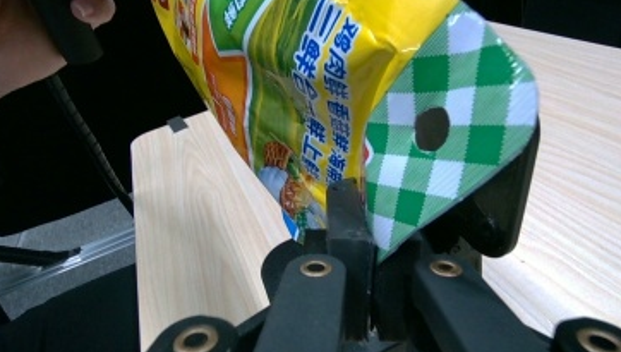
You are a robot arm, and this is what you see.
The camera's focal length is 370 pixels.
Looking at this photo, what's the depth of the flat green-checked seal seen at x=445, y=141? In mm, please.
About 67 mm.
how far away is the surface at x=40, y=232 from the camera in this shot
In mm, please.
That's 1479 mm.
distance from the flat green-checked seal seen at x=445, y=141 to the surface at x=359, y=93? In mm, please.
Around 24 mm.
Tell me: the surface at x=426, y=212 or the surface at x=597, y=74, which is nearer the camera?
The surface at x=426, y=212 is nearer.
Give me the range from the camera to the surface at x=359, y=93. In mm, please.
Depth: 83 mm.
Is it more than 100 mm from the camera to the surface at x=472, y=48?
No
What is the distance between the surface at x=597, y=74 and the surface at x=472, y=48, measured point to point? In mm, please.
My estimate is 471 mm.
